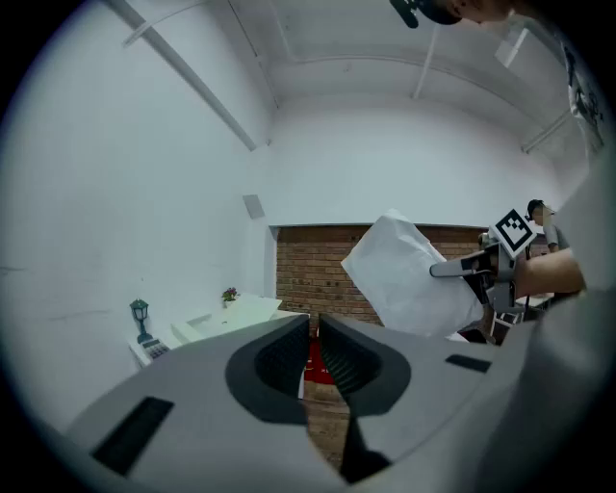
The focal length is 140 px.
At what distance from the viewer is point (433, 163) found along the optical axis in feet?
3.554

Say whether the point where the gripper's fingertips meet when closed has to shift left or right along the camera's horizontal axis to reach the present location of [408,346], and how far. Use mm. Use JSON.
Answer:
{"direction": "right", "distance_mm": 41}

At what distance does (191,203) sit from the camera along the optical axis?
685mm

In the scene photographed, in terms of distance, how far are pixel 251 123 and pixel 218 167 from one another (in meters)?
0.636

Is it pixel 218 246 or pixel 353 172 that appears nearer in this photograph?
pixel 218 246

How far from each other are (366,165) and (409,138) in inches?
25.95

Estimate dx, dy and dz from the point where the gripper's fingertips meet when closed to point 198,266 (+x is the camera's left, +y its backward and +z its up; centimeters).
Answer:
(68.7, -63.1, -7.6)

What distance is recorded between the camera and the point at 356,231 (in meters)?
1.312

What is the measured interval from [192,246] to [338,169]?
1.296m

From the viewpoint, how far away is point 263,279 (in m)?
1.220

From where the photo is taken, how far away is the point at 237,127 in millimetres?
941

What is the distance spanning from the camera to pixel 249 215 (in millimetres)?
1292

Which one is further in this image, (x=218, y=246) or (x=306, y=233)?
(x=306, y=233)

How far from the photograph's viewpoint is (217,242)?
899 millimetres

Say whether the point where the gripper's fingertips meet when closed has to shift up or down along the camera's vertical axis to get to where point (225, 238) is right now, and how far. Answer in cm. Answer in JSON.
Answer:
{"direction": "up", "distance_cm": 10.2}

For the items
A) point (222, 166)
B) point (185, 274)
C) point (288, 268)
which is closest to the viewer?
point (185, 274)

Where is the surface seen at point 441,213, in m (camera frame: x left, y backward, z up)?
(-1.164, -1.030, 0.283)

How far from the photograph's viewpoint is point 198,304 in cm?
70.8

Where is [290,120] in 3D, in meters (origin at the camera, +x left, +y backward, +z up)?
(0.258, -1.437, 1.509)

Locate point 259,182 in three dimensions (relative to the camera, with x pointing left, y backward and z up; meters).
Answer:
(0.467, -1.201, 0.561)

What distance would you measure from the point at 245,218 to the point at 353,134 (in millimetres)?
1375

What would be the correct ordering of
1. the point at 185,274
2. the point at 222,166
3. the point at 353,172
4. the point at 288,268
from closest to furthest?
the point at 185,274
the point at 222,166
the point at 353,172
the point at 288,268

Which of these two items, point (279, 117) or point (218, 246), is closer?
point (218, 246)

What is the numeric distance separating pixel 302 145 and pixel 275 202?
0.686 meters

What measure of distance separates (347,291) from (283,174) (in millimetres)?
1277

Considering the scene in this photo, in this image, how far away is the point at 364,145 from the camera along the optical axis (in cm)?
122.6

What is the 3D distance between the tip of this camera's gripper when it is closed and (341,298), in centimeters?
127.1
